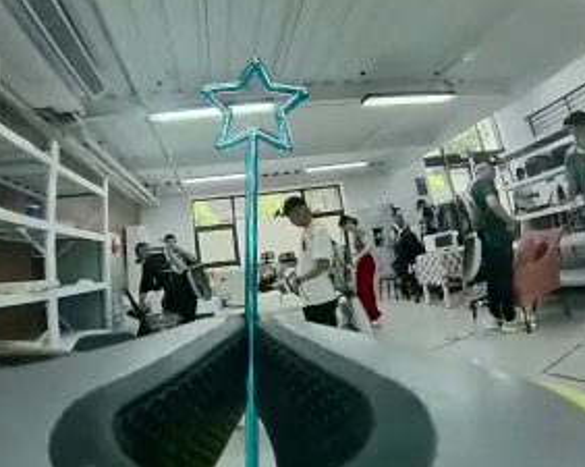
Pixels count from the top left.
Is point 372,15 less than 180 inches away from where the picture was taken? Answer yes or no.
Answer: yes
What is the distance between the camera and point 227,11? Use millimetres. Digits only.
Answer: 1878
